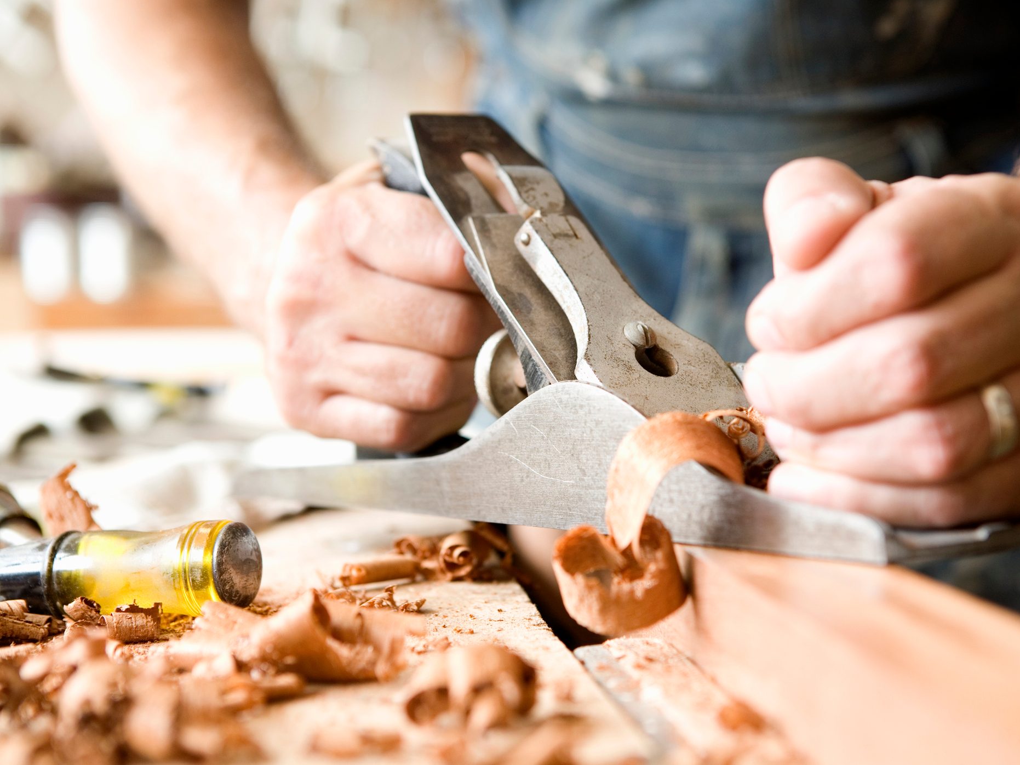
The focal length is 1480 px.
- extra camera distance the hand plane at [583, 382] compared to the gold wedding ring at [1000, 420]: 88 millimetres.
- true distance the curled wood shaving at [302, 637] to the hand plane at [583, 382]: 123 millimetres.
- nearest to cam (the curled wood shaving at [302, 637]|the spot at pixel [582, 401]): The curled wood shaving at [302, 637].
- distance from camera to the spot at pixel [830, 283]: 361 millimetres.
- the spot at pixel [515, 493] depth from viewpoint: 480 millimetres.
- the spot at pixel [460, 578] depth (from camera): 492 millimetres.
